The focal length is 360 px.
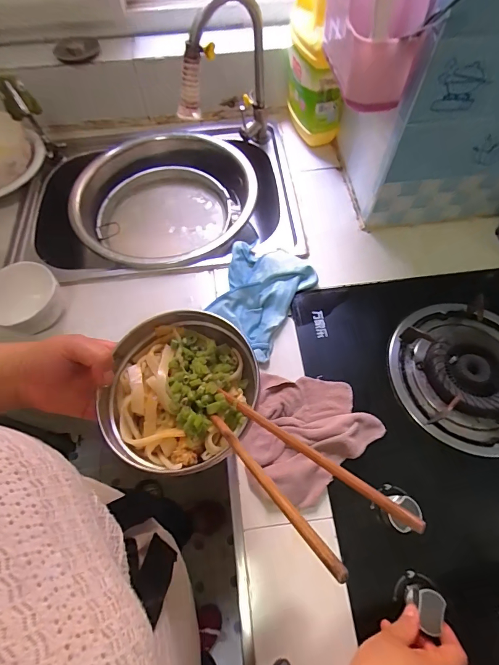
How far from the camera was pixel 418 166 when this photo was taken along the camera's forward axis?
491mm

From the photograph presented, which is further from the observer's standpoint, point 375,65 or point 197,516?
point 197,516

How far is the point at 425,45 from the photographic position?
35.6cm

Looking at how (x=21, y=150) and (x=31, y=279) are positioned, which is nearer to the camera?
(x=31, y=279)

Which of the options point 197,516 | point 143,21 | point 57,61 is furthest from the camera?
point 197,516

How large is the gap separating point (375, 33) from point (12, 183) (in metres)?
0.59

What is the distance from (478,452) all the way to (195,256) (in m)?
0.48

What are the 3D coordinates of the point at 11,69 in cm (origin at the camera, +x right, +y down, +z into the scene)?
(-42.5, -47.2, 60.4)

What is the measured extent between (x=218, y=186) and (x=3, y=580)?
667mm

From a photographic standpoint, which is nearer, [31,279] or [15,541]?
[15,541]

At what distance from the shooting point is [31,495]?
208 millimetres

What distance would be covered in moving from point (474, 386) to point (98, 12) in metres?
0.86

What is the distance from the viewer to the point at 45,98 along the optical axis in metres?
0.67

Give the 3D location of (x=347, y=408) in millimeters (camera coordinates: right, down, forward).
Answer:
(133, 100, 490)

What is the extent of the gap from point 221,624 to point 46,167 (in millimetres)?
1096

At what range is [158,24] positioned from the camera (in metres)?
0.66

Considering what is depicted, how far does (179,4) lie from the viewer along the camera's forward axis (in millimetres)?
621

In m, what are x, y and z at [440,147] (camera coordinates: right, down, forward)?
(0.262, -0.255, 0.465)

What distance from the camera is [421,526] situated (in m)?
0.20

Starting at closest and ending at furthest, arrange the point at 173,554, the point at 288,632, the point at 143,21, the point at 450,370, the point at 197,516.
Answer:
the point at 173,554
the point at 288,632
the point at 450,370
the point at 143,21
the point at 197,516

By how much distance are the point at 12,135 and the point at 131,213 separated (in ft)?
0.78

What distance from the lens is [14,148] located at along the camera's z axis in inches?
24.71

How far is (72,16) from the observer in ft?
1.97
